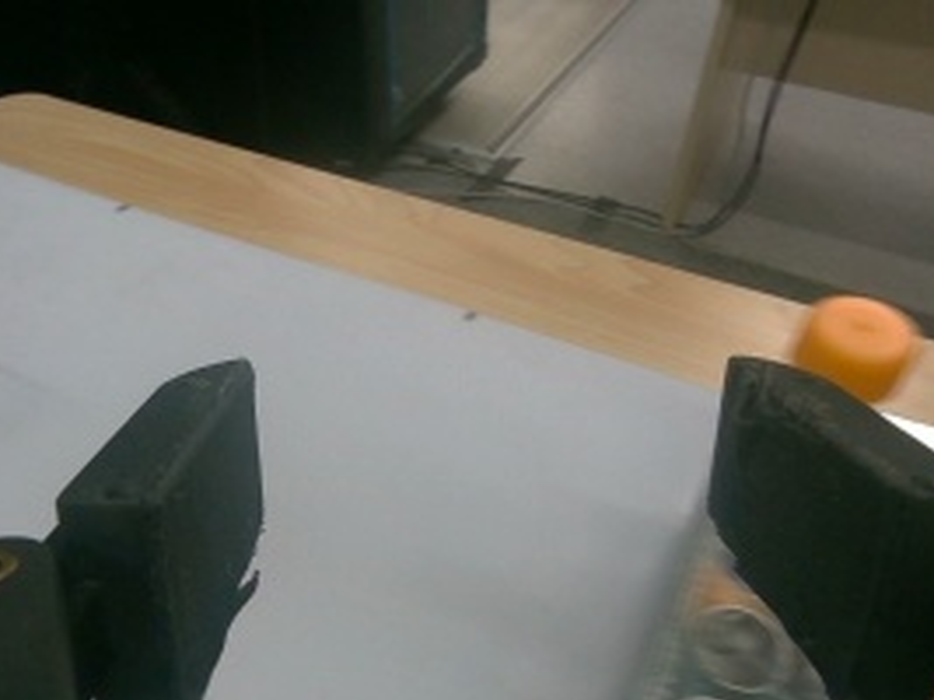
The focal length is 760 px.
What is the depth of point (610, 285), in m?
0.39
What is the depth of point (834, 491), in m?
0.08
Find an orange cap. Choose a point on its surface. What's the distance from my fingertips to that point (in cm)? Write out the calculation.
Where the fingertips would meet: pixel (493, 464), depth ≈ 11.2 cm
Orange cap: pixel (858, 341), depth ≈ 14.2 cm
Ahead = object depth - fingertip depth = 14.2 - 11.2 = 3.0 cm
Right of the fingertips ≈ 7.1 cm
Down from the fingertips ≈ -2.1 cm
Total distance = √(ahead² + right² + down²) = √(3.0² + 7.1² + (-2.1)²) = 8.0 cm
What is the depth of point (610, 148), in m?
1.81
